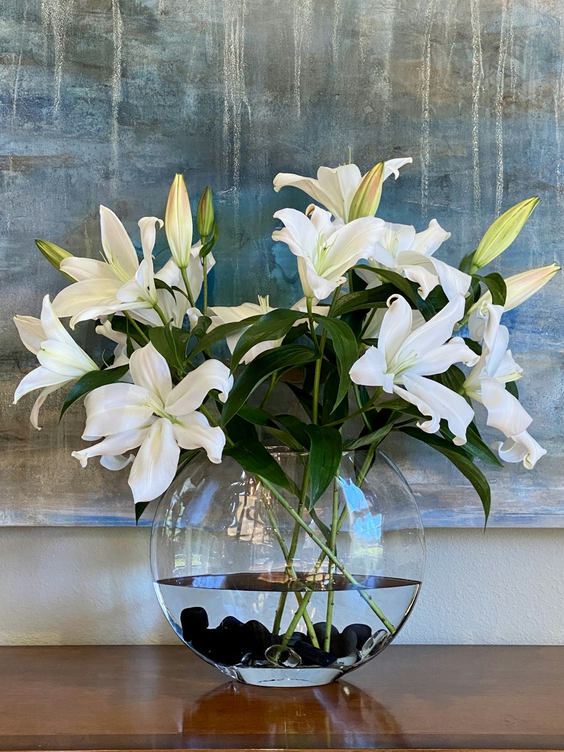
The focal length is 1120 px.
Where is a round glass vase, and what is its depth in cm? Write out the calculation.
Location: (288, 567)
Edges: (153, 574), (423, 560)
Size in the image = √((423 - 153)² + (574 - 560)²) = 270 px
True size ≈ 27.7 cm
Depth = focal length × true size / size in the image = 1120 × 27.7 / 270 = 114.9 cm
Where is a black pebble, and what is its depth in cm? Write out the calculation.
Location: (313, 654)
Edges: (292, 645), (334, 663)
Size in the image = √((334 - 292)² + (663 - 645)²) = 46 px
True size ≈ 4.5 cm
Depth = focal length × true size / size in the image = 1120 × 4.5 / 46 = 109.6 cm
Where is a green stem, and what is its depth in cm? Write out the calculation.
Location: (331, 569)
Edges: (326, 652), (335, 478)
Size in the image = √((335 - 326)² + (652 - 478)²) = 174 px
True size ≈ 17.7 cm
Depth = focal length × true size / size in the image = 1120 × 17.7 / 174 = 113.9 cm
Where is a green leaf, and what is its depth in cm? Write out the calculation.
Location: (457, 462)
Edges: (406, 426), (490, 495)
Size in the image = √((490 - 406)² + (495 - 426)²) = 109 px
True size ≈ 11.8 cm
Depth = focal length × true size / size in the image = 1120 × 11.8 / 109 = 121.2 cm
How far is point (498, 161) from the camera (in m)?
1.42
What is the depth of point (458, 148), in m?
1.42
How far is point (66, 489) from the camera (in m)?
1.38
